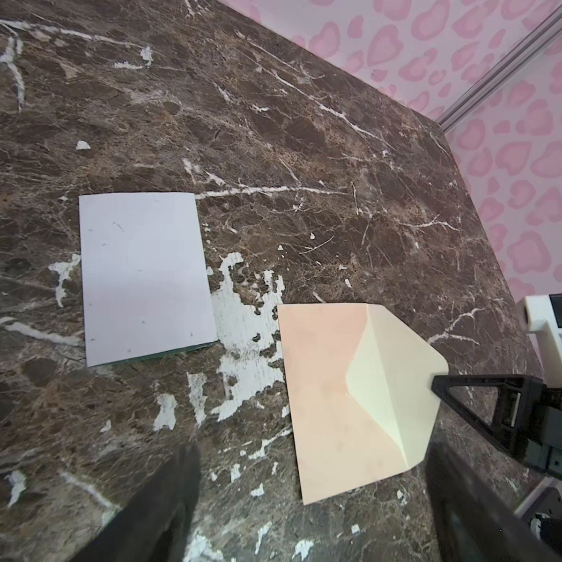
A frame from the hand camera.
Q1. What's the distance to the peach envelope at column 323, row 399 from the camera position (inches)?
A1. 12 in.

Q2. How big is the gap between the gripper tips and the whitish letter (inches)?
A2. 8 in.

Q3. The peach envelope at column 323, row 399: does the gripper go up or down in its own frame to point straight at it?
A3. Down.

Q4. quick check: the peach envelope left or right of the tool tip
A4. Right.

